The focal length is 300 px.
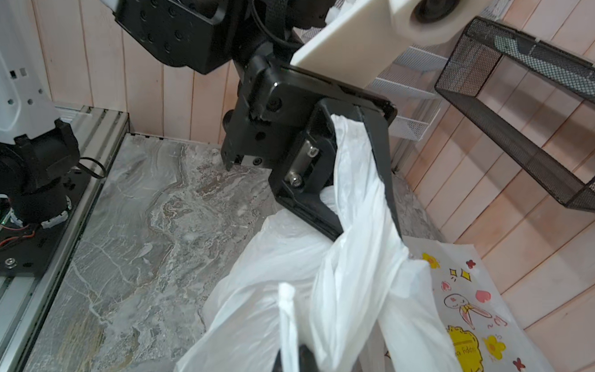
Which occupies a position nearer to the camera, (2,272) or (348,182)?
(348,182)

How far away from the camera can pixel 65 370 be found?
32.4 centimetres

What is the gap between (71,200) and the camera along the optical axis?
0.47m

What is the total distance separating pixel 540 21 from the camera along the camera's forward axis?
0.57 m

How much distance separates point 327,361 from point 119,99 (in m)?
0.75

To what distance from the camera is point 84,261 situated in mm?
416

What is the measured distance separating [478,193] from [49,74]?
94.3cm

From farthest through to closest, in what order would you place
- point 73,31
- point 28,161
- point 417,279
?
point 73,31, point 28,161, point 417,279

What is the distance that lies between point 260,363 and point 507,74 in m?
0.70

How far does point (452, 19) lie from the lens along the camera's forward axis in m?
0.13

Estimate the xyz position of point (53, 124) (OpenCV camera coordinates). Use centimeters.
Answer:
(-30.1, -7.0, 36.9)

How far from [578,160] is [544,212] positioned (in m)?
0.10

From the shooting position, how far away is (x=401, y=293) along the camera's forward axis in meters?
0.12

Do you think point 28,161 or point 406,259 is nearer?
point 406,259

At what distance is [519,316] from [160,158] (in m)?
0.75

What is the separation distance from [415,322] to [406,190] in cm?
72.4

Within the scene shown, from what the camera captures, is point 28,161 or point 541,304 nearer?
point 28,161

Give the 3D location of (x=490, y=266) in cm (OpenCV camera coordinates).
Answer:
(39.6, 15.4, 60.8)

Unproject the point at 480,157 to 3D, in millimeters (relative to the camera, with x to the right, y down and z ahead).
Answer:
(403, -59, 657)

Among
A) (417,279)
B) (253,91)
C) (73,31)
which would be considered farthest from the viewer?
(73,31)

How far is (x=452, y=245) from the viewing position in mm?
621

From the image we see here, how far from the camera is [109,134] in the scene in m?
0.62

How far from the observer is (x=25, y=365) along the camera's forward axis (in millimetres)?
320
